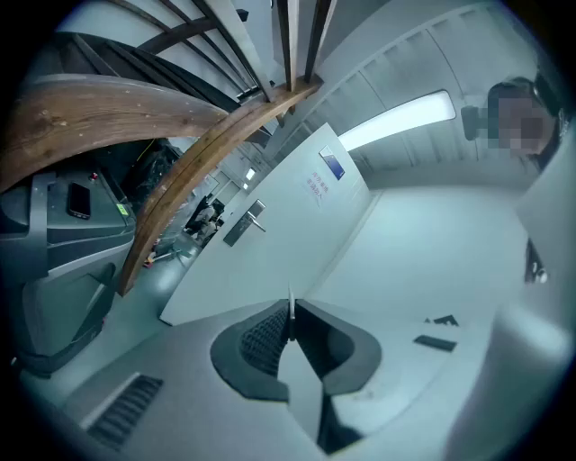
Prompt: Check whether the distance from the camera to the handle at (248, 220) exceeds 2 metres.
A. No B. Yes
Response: A

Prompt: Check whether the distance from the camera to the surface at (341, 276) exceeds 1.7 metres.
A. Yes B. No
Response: B

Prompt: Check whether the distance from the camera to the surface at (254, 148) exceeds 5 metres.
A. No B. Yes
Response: A

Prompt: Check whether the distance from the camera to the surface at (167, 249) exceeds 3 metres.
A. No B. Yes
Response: A

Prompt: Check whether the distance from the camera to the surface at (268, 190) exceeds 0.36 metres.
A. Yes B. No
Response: A

